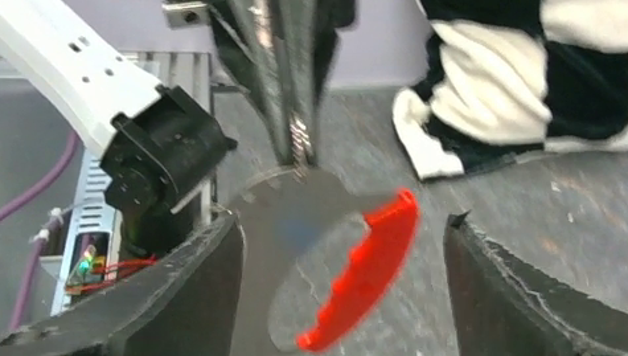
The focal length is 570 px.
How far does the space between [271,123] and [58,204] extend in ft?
1.434

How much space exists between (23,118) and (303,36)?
0.549 meters

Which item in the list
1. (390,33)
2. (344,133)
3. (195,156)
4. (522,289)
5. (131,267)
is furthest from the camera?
(390,33)

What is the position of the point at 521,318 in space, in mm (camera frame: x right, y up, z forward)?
(31, -21, 83)

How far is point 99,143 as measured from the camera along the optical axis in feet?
1.411

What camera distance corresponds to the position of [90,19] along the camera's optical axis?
709mm

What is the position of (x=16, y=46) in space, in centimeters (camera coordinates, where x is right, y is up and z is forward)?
(-21.3, 9.4, 42.1)

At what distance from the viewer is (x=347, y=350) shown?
472 millimetres

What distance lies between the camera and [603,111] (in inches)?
24.40

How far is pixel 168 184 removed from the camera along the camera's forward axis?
16.67 inches

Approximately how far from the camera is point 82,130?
1.420 ft

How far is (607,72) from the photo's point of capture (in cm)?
58.8

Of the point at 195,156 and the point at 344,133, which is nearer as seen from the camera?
the point at 195,156

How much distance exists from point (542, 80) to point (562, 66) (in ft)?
0.079

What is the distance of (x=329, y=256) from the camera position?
0.538 meters

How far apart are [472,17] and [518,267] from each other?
546 mm

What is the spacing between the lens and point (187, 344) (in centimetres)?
9.9

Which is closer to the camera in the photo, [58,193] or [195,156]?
[195,156]

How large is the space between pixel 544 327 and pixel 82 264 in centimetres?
48.5

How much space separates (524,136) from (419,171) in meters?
0.127

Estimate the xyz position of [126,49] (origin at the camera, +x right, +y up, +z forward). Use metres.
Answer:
(-0.239, 0.165, 0.744)

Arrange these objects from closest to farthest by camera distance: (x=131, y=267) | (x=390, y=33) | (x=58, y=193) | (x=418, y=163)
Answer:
(x=131, y=267)
(x=58, y=193)
(x=418, y=163)
(x=390, y=33)

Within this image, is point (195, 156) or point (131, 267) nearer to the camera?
point (195, 156)
